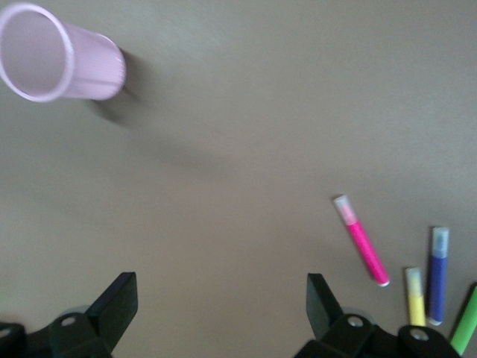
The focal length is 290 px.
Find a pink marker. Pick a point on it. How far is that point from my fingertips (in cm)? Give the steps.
Where the fingertips would meet: pixel (222, 291), depth: about 16.4 cm
Pink marker: pixel (355, 227), depth: about 36.2 cm
Ahead = object depth - fingertip depth = 36.2 - 16.4 = 19.8 cm
Right of the fingertips: about 15.4 cm
Down from the fingertips: about -0.5 cm
Total distance = sqrt(ahead^2 + right^2 + down^2) = sqrt(19.8^2 + 15.4^2 + (-0.5)^2) = 25.1 cm
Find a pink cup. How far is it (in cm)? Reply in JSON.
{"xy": [52, 59], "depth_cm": 35.1}
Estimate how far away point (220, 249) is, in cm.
41.1
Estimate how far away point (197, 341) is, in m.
0.459
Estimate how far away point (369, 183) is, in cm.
35.3
